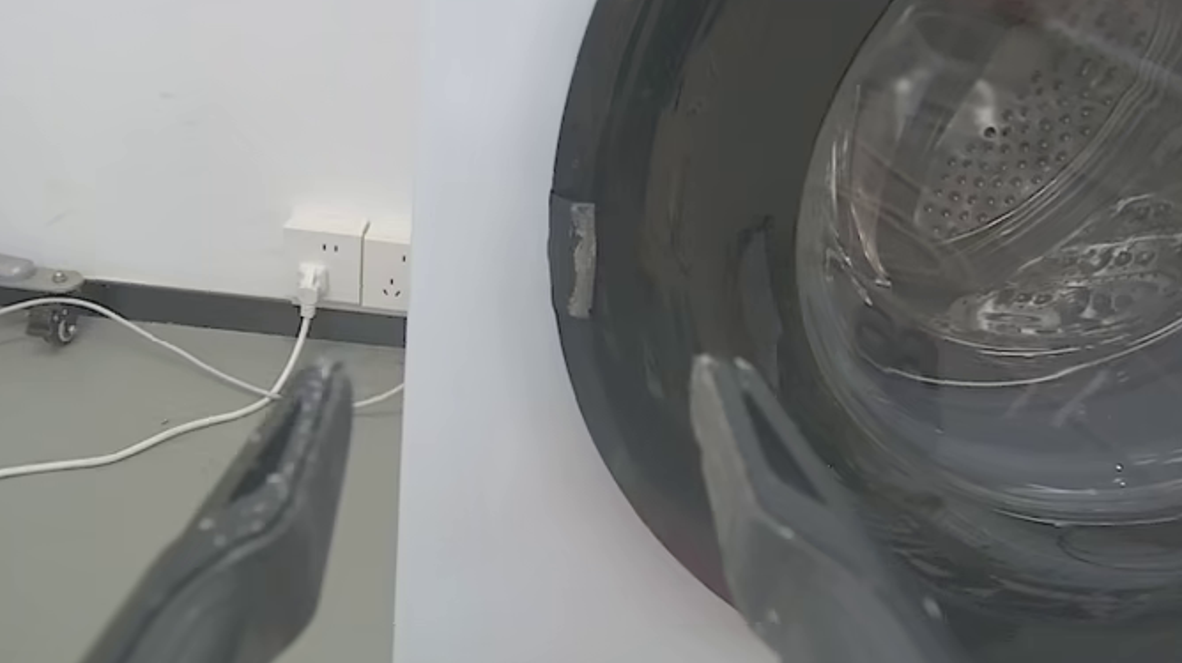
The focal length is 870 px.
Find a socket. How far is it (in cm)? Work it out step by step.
Pixel: (379, 299)
Edges: (385, 220), (385, 310)
Span in the image = 310 − 220 = 90 px
Physical span ≈ 11.5 cm
Depth = focal length × physical span / span in the image = 870 × 11.5 / 90 = 111.2 cm
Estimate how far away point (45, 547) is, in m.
0.80
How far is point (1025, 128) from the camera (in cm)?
36.6
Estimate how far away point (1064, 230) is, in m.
0.39
